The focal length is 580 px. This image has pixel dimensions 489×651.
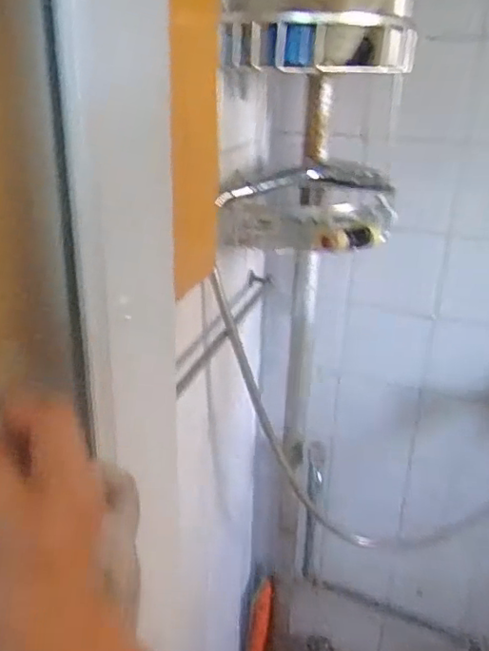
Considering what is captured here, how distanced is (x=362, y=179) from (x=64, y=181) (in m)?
0.588

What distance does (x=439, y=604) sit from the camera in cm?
121.1

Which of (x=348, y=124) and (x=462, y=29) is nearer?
(x=462, y=29)

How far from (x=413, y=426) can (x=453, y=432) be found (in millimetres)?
70

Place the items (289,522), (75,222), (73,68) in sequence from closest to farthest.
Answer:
(73,68) < (75,222) < (289,522)

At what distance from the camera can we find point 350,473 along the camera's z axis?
46.42 inches

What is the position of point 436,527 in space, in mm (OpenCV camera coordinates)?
(357, 376, 1144)

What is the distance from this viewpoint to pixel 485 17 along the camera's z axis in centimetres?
80.5

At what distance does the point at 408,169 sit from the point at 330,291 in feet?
0.853

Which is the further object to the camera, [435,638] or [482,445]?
[435,638]

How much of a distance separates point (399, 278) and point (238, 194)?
39.0cm

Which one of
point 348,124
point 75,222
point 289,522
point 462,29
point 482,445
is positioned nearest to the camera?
point 75,222

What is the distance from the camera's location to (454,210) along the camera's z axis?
920 millimetres

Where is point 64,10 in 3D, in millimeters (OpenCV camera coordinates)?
(-94, -164, 285)

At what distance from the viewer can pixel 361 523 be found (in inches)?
47.03

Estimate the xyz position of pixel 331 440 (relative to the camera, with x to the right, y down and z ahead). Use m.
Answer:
(0.169, 0.223, 1.169)

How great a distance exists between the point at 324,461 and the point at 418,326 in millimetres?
337

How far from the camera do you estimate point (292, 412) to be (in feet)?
3.644

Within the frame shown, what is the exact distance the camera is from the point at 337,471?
1.182m

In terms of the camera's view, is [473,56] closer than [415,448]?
Yes

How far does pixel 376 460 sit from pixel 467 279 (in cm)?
40.5

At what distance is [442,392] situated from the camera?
3.462 feet

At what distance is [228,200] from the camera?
28.91 inches
